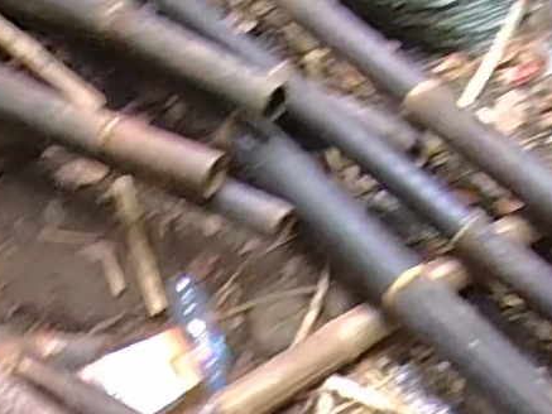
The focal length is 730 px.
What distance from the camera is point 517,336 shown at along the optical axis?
1.36 metres

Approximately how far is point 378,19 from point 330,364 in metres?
0.77

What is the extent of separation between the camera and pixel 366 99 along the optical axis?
5.151ft

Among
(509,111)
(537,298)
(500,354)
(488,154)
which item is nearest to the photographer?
(500,354)

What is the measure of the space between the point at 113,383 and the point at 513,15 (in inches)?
43.36

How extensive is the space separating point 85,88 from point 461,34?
0.83 m

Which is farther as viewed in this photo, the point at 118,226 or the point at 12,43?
the point at 12,43

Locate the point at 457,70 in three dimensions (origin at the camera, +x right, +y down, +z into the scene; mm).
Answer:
(405, -305, 1601)

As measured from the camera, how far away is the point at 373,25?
5.251 ft

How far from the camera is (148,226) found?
145.1 cm

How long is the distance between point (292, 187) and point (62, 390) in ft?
1.81

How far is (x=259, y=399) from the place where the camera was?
4.061 ft

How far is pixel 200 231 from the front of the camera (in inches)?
56.10

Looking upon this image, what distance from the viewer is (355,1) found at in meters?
1.61

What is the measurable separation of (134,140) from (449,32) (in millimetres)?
745

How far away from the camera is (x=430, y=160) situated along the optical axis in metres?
1.49

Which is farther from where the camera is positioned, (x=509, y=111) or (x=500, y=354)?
(x=509, y=111)

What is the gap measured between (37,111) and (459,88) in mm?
890

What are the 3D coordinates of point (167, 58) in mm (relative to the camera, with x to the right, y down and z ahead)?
(-217, -297, 1468)

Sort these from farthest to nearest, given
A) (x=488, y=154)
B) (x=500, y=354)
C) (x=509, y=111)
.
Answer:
(x=509, y=111) > (x=488, y=154) > (x=500, y=354)

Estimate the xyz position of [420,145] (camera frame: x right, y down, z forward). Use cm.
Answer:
(29.7, -12.7, 149.0)

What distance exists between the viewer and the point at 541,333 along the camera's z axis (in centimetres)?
131.6

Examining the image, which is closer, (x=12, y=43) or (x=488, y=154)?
(x=488, y=154)
